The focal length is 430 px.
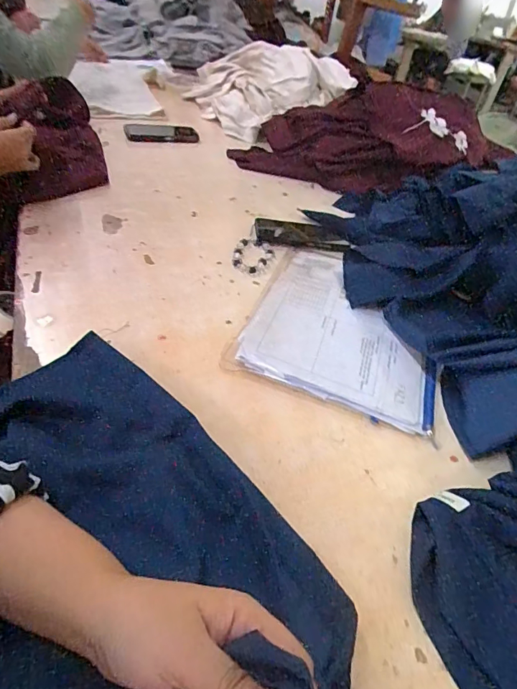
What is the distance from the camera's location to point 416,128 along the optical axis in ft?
3.168

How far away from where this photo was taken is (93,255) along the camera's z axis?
0.634 m

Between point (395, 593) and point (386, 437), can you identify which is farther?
point (386, 437)

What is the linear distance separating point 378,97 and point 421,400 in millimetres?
807

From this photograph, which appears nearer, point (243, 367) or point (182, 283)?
point (243, 367)

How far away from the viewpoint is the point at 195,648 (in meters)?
0.192

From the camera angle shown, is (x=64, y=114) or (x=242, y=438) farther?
(x=64, y=114)

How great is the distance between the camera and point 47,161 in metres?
0.712

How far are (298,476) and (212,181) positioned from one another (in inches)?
27.09

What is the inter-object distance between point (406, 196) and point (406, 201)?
0.020m

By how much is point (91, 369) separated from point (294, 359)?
8.79 inches

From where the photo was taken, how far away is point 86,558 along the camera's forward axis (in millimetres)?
247

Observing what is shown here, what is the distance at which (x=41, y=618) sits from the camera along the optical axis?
0.763 ft

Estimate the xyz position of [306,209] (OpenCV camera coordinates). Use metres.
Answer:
(0.095, -0.270, 0.851)

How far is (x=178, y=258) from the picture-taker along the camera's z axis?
663 millimetres

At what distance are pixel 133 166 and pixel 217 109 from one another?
36.7 cm

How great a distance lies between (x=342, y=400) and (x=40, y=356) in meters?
0.341

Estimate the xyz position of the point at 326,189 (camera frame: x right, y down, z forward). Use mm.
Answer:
(154, -351, 968)

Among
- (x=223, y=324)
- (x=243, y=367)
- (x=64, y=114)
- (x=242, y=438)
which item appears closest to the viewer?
(x=242, y=438)

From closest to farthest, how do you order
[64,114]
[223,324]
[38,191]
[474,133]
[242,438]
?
[242,438], [223,324], [38,191], [64,114], [474,133]

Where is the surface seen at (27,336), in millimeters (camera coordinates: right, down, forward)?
(-270, -9, 499)

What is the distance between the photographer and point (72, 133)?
2.764 feet

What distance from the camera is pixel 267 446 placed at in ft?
1.408
